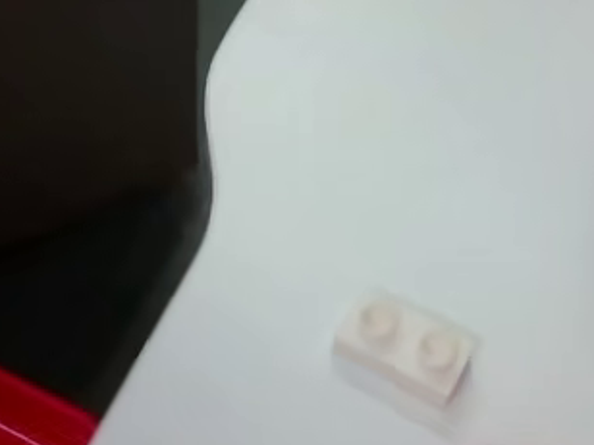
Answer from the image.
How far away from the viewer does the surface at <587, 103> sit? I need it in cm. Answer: 32.5 centimetres
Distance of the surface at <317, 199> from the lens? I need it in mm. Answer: 307 millimetres
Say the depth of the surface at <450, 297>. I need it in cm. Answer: 29.6 centimetres
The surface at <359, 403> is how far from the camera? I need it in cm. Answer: 28.2 centimetres
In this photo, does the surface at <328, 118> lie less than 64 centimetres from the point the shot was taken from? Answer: yes
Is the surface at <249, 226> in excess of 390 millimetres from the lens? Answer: no
